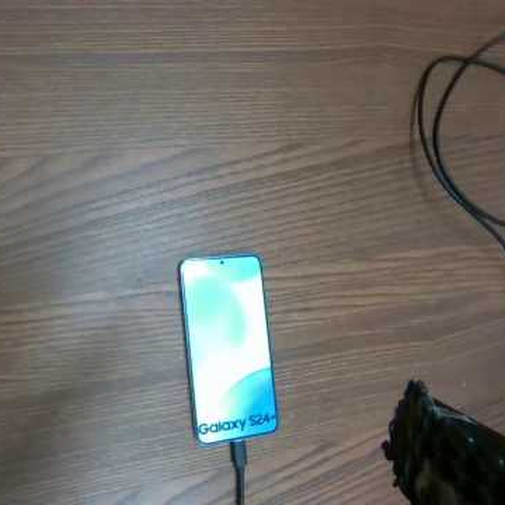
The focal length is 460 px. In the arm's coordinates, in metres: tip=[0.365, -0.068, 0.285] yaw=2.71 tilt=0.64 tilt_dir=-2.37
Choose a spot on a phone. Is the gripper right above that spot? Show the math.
Phone: pixel (223, 300)
Where the gripper would land: (92, 338)
Gap right in the image ≈ 0.110 m
Gap up in the image ≈ 0.033 m
Image right, in the arm's axes = (cos(yaw), sin(yaw)) = (cos(2.71), sin(2.71)) = (-0.908, 0.418)
Image up, in the arm's axes = (-sin(yaw), cos(yaw)) = (-0.418, -0.908)
Move = gap right × image right + gap up × image up = 0.110 × (-0.908, 0.418) + 0.033 × (-0.418, -0.908) = (-0.114, 0.016) m
Target = tip + move = (0.365, -0.068) + (-0.114, 0.016) = (0.251, -0.052) m
Distance to move = √((-0.114)² + 0.016²) = 0.115 m
Lined up (within 0.02 m)? 0.115 ≥ 0.02, so no
